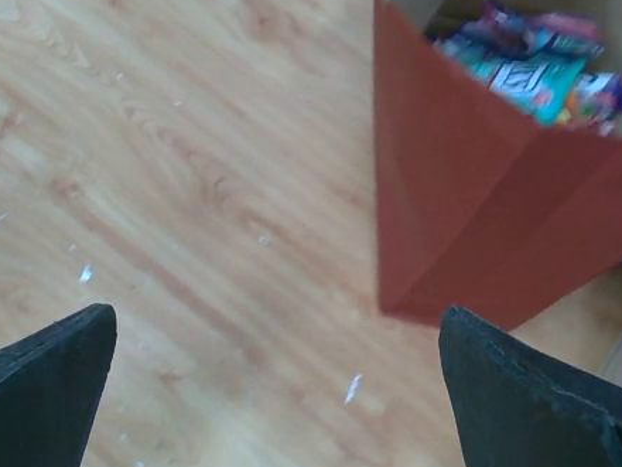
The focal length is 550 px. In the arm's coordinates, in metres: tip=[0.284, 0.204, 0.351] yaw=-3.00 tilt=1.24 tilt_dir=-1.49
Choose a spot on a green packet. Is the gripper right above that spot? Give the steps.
Green packet: at (539, 81)
Going straight down, the gripper lands at: (222, 413)
Offset right in the image ≈ 0.236 m
Offset up in the image ≈ 0.250 m
Image right, in the arm's axes = (cos(yaw), sin(yaw)) = (cos(-3.00), sin(-3.00)) = (-0.990, -0.141)
Image up, in the arm's axes = (-sin(yaw), cos(yaw)) = (0.141, -0.990)
Move = offset right · image right + offset up · image up = 0.236 · (-0.990, -0.141) + 0.250 · (0.141, -0.990) = (-0.198, -0.281) m
New position = tip + move = (0.284, 0.204) + (-0.198, -0.281) = (0.086, -0.077) m
Distance to move = √((-0.198)² + (-0.281)²) = 0.344 m
Lined up (within 0.02 m)? 0.344 ≥ 0.02, so no
